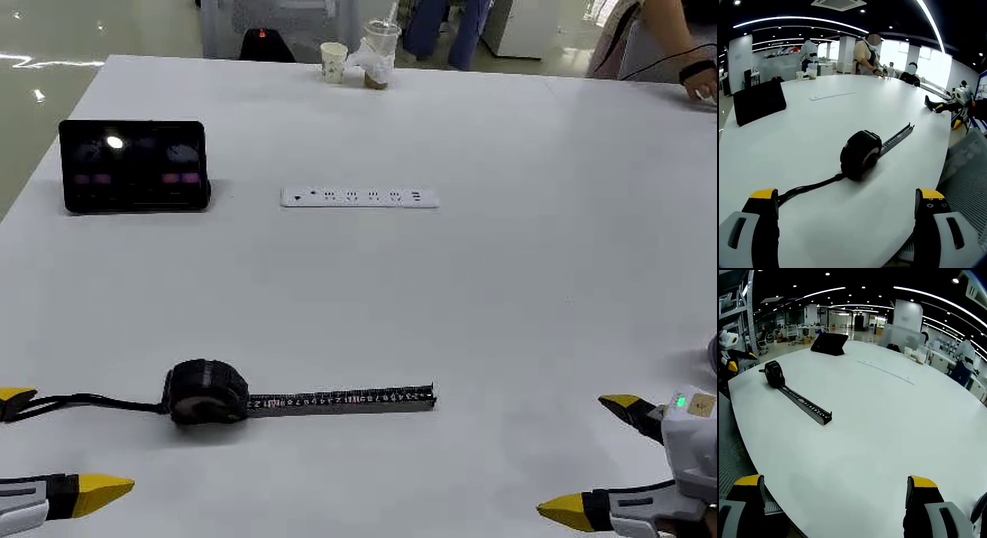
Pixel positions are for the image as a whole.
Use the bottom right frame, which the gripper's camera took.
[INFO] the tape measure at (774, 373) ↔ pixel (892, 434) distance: 39 cm
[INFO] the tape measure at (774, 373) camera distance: 34 cm
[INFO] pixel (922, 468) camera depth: 20 cm
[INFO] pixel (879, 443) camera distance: 24 cm
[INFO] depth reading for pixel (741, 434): 20 cm
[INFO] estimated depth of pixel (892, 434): 26 cm
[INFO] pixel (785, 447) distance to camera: 20 cm
